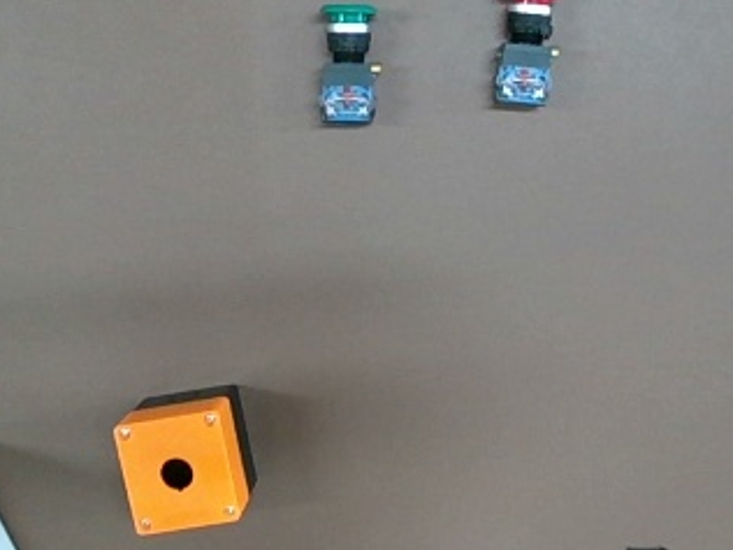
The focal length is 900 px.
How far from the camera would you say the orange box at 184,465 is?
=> ~622 millimetres
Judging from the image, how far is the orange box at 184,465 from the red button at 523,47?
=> ~361 millimetres
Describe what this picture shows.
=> An orange and black box with a round hole in its face sits on a plain grey-brown surface, with a green push button and a red one lying apart from it.
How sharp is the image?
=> It is a little soft and grainy, but the main objects are still easy to make out.
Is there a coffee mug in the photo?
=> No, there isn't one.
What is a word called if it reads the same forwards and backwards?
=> It is called a palindrome.
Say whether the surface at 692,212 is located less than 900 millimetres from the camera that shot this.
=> yes
